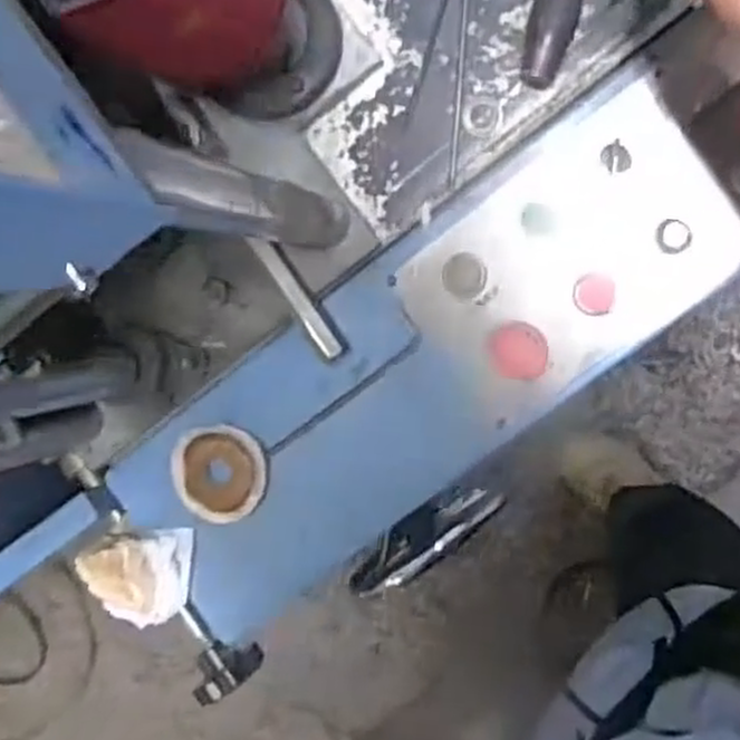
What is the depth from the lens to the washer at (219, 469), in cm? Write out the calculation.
Opposite edges: (220, 425), (220, 524)
Real size parallel to the image plane ≈ 7.5 cm
Size in the image = 524 − 425 = 99 px
Focal length ≈ 870 px
Distance = focal length × real size ÷ size in the image = 870 × 7.5 ÷ 99 = 65.9 cm
